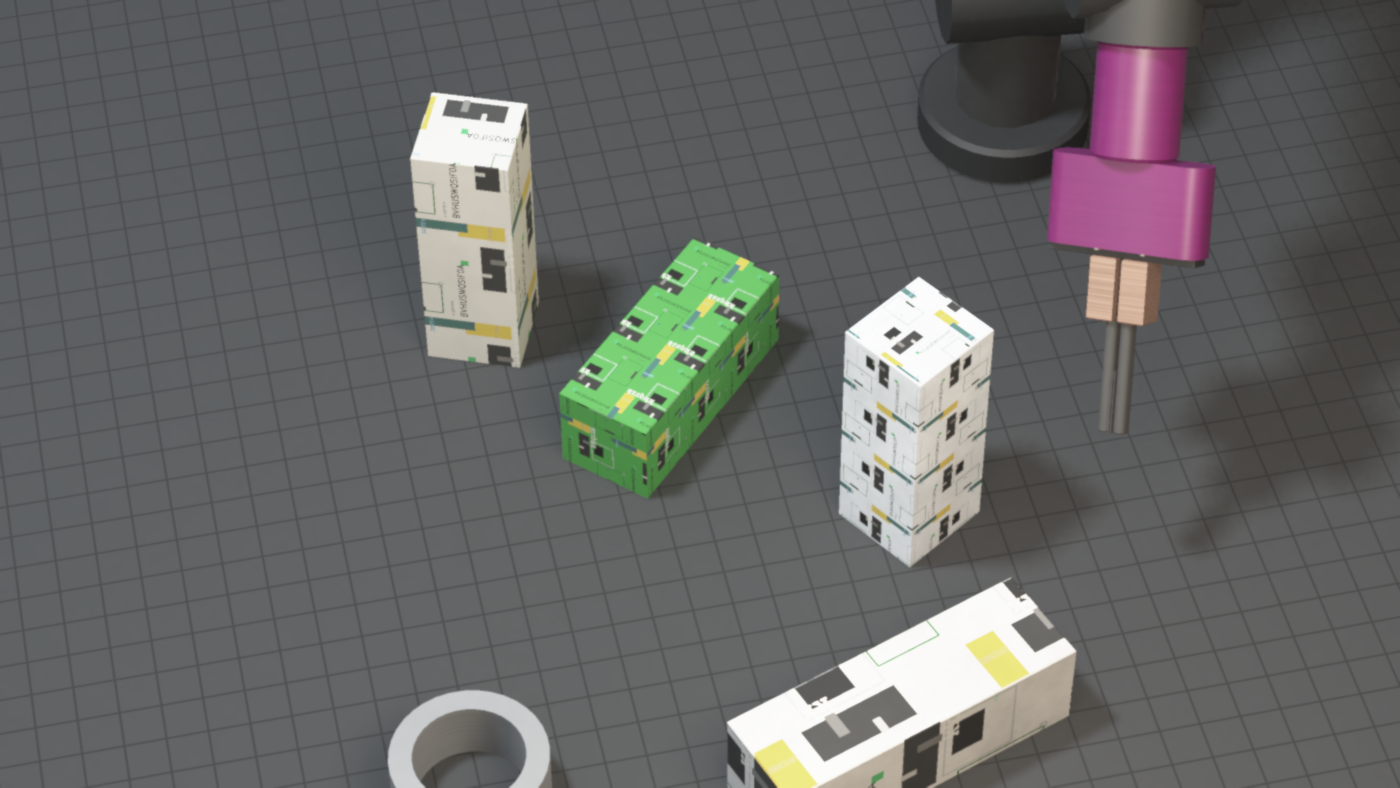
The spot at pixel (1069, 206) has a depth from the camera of 8 feet.
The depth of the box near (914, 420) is 8 feet.
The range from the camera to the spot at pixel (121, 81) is 10 feet.
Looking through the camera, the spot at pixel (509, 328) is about 9 feet away.
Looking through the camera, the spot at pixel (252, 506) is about 9 feet away.
